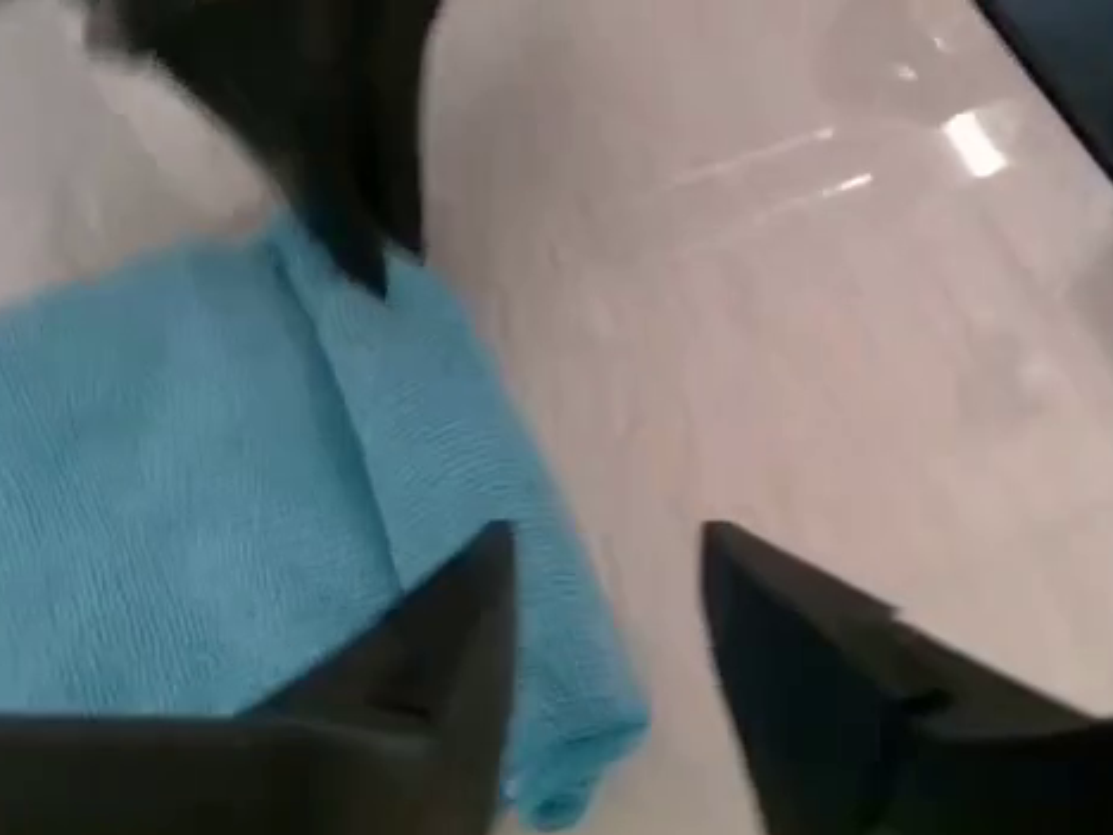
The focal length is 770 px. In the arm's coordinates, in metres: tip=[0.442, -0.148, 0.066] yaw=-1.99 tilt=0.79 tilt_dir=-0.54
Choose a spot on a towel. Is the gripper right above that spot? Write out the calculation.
Towel: pixel (127, 488)
Spot straight below the gripper: (561, 641)
Gap right in the picture: about -0.097 m
Gap up in the picture: about 0.032 m
Picture right, in the arm's axes = (cos(yaw), sin(yaw)) = (cos(-1.99), sin(-1.99)) = (-0.407, -0.913)
Picture up, in the arm's axes = (-sin(yaw), cos(yaw)) = (0.913, -0.407)
Move = gap right * picture right + gap up * picture up = -0.097 * (-0.407, -0.913) + 0.032 * (0.913, -0.407) = (0.069, 0.076) m
Goal = tip + move = (0.442, -0.148) + (0.069, 0.076) = (0.511, -0.072) m
Distance to move = sqrt(0.069^2 + 0.076^2) = 0.103 m
Lined up (within 0.02 m)? 0.103 >= 0.02, so no
